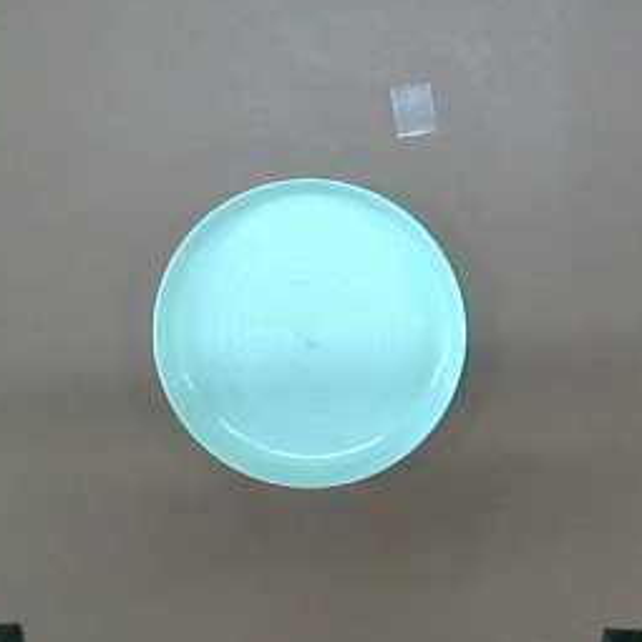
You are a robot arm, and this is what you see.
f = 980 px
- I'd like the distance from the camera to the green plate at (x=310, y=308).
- roughly 0.591 metres
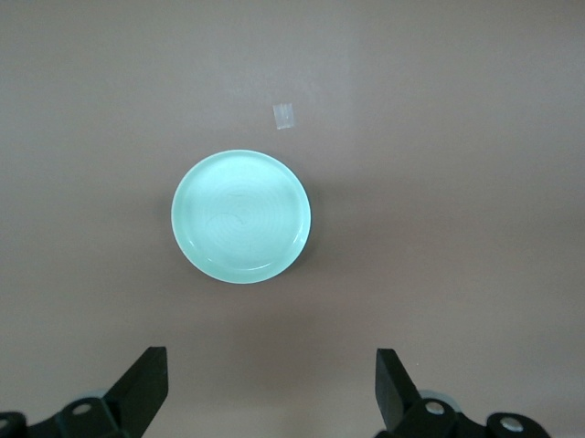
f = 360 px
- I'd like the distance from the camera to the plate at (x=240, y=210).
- roughly 0.489 metres
